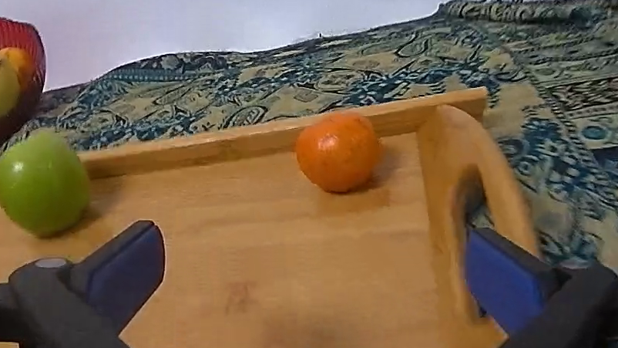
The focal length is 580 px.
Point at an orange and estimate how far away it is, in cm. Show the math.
Pixel: (339, 153)
Opposite edges: (302, 173), (376, 134)
Span in pixels = sqrt((376 - 302)^2 + (173 - 134)^2) = 84 px
True span: about 4.2 cm
Distance = focal length * true span / span in pixels = 580 * 4.2 / 84 = 29.0 cm
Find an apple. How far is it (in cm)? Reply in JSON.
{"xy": [40, 174], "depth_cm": 29.7}
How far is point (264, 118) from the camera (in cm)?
42.4
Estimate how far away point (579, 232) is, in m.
0.230
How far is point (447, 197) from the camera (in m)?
0.248
